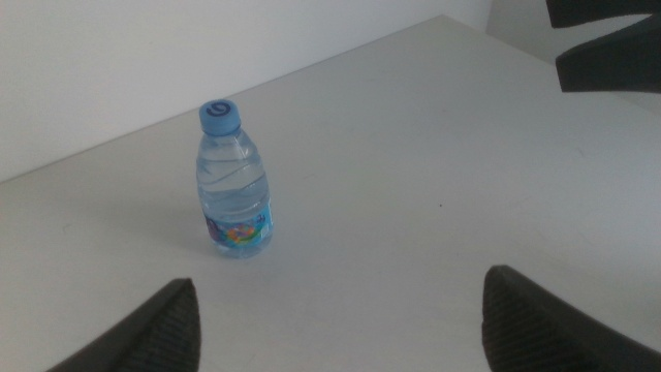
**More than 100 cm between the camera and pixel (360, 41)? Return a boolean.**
False

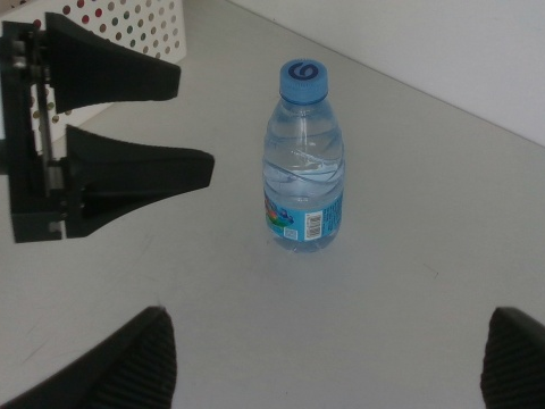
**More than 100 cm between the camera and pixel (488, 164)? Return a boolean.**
False

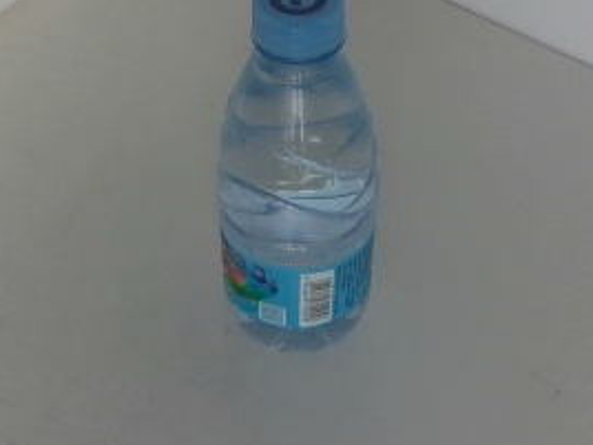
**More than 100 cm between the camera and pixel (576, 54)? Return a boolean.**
False

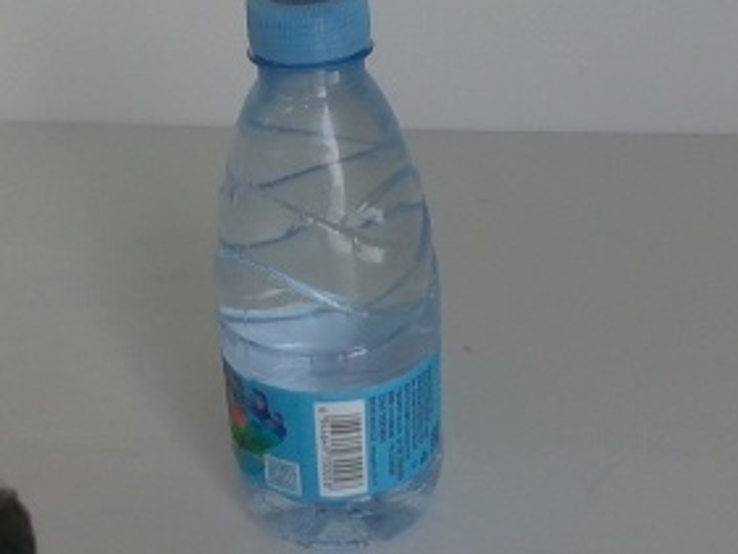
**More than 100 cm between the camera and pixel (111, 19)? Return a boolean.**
False

